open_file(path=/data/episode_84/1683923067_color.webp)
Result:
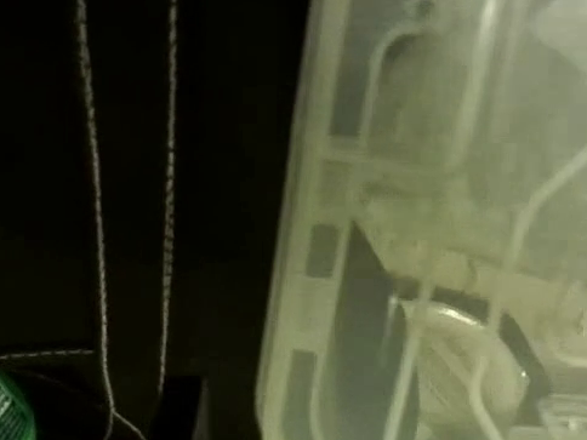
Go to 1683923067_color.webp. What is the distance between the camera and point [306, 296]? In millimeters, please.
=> 198 mm from the camera.
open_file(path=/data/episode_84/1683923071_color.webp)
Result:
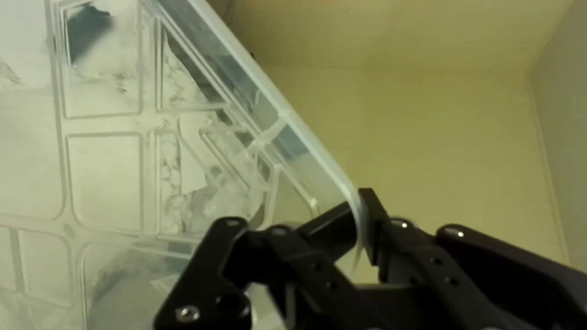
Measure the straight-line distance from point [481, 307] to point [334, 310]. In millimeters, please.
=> About 33 mm apart.
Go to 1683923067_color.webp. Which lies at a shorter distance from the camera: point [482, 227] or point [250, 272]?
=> I'd say point [482, 227].
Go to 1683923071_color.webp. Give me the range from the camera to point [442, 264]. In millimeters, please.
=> It's roughly 95 mm from the lens.
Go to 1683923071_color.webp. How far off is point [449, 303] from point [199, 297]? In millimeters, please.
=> 62 mm
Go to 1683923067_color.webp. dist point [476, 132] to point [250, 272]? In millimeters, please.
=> Close to 109 mm.
